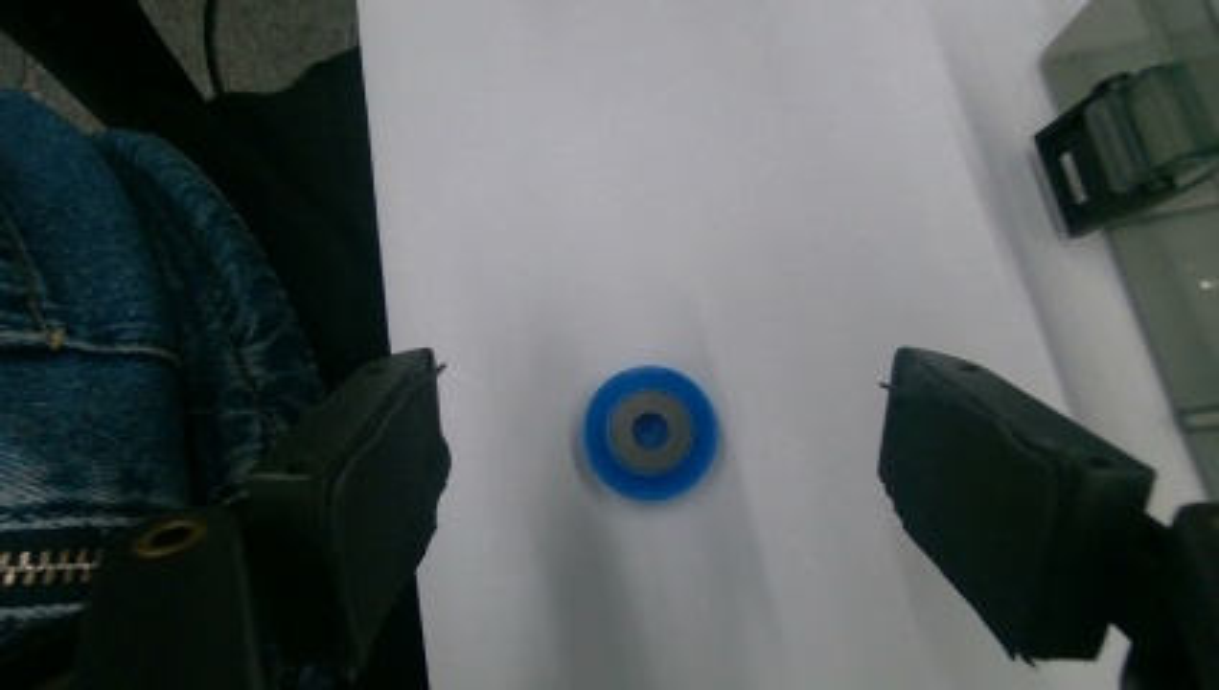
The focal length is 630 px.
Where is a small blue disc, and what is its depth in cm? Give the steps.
Location: (648, 421)
Opposite edges: (585, 432), (717, 432)
Size in the image = 717 - 585 = 132 px
Real size ≈ 2.9 cm
Distance from the camera = focal length · real size / size in the image = 630 · 2.9 / 132 = 13.8 cm
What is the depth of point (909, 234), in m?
0.15
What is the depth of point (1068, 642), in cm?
6.7
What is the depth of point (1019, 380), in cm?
14.4
